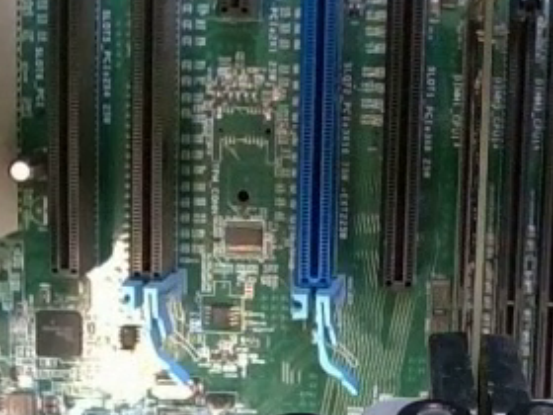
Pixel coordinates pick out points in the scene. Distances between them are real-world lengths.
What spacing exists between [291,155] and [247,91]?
19 millimetres

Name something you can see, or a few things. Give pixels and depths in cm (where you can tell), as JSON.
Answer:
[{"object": "ram", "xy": [478, 151]}, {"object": "motherboard", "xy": [253, 186], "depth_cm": 20.0}]

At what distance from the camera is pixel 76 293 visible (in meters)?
0.212

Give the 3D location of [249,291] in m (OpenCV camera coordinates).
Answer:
(-0.006, 0.021, 0.205)

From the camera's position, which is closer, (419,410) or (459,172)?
(419,410)

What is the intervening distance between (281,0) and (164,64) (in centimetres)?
3.2

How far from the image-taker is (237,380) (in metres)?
0.209

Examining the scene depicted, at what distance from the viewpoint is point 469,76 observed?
7.25 inches

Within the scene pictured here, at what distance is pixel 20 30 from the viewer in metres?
0.202

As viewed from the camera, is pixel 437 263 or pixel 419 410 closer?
pixel 419 410

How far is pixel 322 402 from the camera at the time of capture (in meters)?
0.206

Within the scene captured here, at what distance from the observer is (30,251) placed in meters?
0.212

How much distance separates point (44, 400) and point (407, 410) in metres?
0.129

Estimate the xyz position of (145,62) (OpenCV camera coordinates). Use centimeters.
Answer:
(-3.1, -3.5, 19.1)

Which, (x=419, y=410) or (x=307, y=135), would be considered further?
(x=307, y=135)

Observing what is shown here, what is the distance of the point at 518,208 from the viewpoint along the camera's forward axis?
0.187 metres

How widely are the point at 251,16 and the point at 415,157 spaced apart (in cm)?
5.2

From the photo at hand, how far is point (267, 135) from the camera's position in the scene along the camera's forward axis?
19.7 cm
